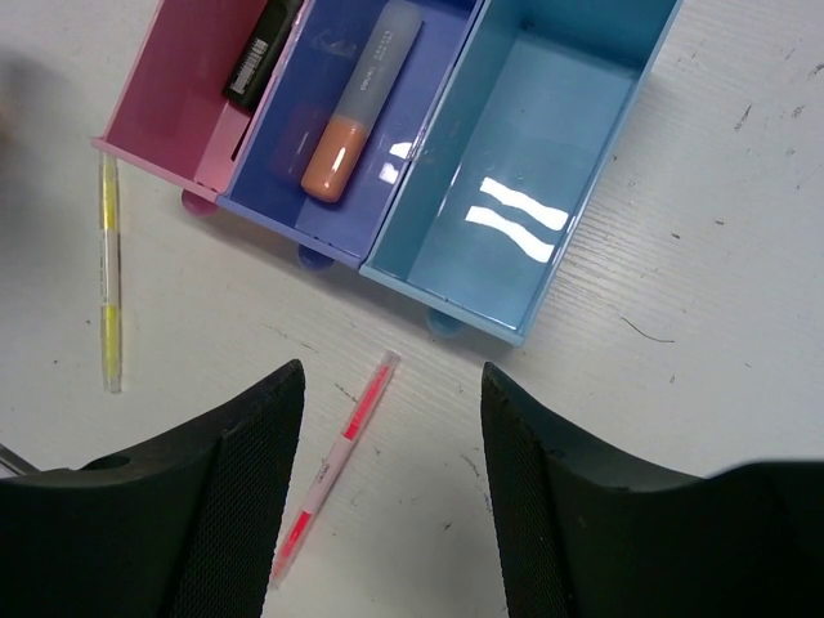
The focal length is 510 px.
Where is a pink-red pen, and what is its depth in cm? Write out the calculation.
Pixel: (332, 464)
Edge pixels: (272, 578), (393, 352)
Apparent span = sqrt((393 - 272)**2 + (578 - 352)**2) = 256 px
Real span ~ 15.1 cm
Depth = focal length * real span / apparent span = 510 * 15.1 / 256 = 30.1 cm
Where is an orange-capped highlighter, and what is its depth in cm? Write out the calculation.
Pixel: (384, 54)
Edge pixels: (344, 91), (381, 109)
Apparent span = sqrt((381 - 344)**2 + (109 - 91)**2) = 41 px
Real span ~ 2.2 cm
Depth = focal length * real span / apparent span = 510 * 2.2 / 41 = 27.4 cm
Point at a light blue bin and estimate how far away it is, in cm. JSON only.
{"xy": [510, 155], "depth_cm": 27.3}
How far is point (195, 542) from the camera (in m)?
0.075
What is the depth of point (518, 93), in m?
0.273
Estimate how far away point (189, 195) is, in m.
0.265
